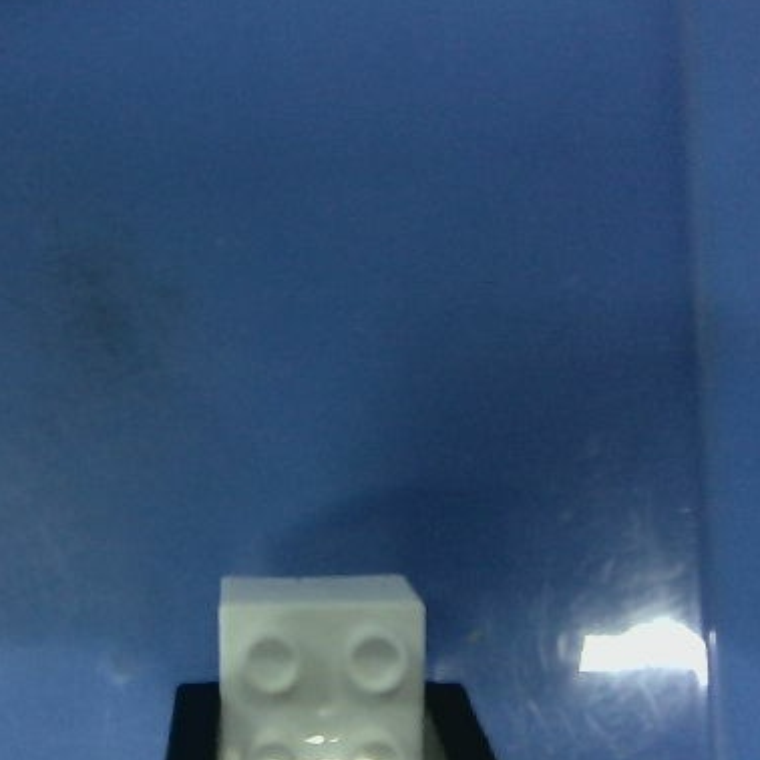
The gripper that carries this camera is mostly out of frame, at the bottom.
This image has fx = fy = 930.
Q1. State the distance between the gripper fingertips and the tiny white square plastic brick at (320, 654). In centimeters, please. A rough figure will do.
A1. Roughly 2 cm

